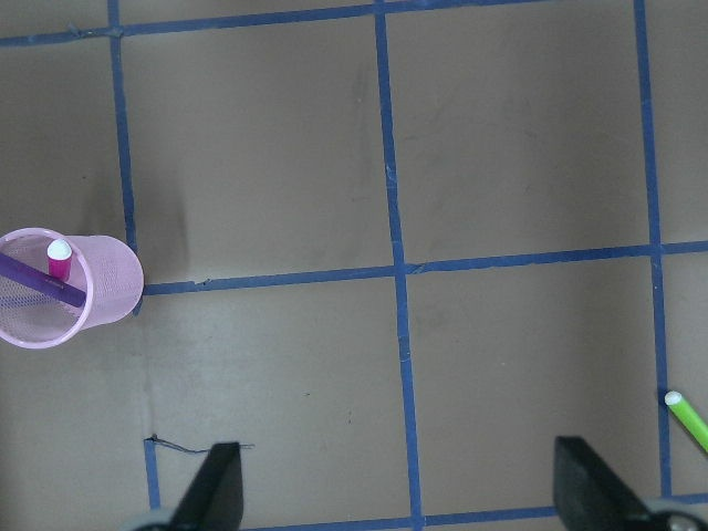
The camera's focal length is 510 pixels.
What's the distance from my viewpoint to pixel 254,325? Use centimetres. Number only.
48.0
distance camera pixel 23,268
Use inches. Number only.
14.5
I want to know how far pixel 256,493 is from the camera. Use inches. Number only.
19.1
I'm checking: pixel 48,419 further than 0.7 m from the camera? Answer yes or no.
No
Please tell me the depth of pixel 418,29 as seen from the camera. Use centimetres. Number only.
46.9
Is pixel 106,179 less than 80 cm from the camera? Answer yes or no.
Yes
